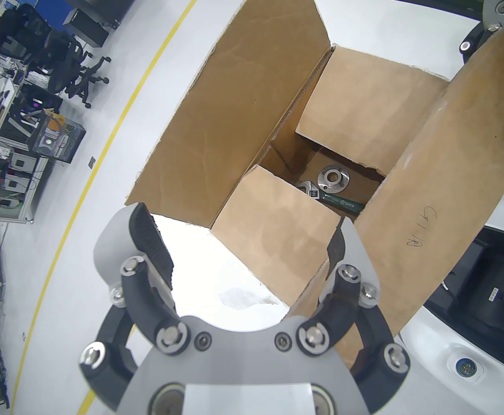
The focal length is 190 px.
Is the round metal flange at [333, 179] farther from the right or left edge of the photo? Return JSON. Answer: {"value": "left"}
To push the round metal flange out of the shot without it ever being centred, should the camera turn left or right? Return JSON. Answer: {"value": "left"}
